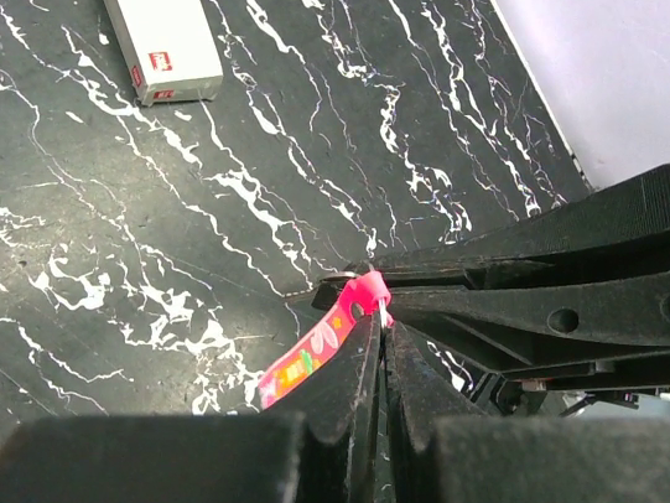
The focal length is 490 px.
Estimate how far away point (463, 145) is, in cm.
53.0
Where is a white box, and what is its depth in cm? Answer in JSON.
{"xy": [155, 19], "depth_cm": 31.4}
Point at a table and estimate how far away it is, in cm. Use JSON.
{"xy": [186, 205], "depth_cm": 35.3}
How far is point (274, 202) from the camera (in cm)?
39.3
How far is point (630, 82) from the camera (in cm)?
58.2
